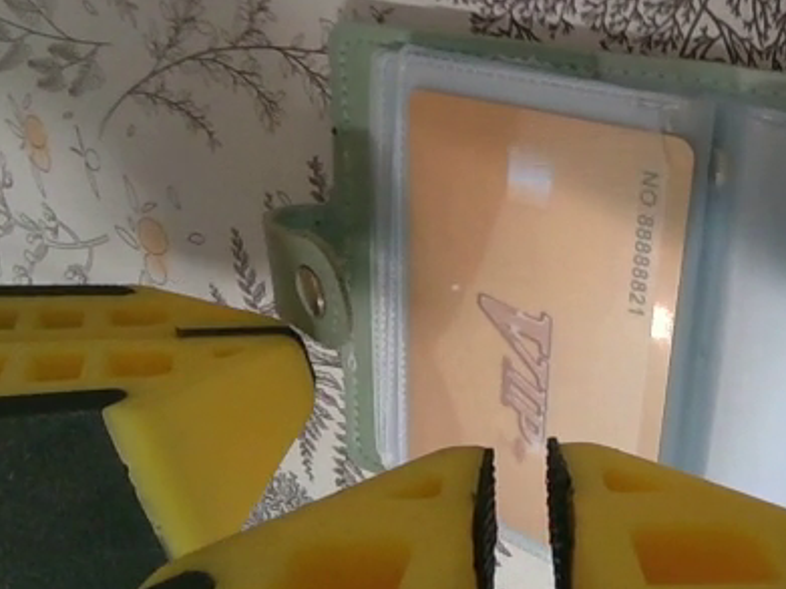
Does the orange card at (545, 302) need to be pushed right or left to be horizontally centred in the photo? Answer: left
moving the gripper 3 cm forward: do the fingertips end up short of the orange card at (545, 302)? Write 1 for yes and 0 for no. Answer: 1
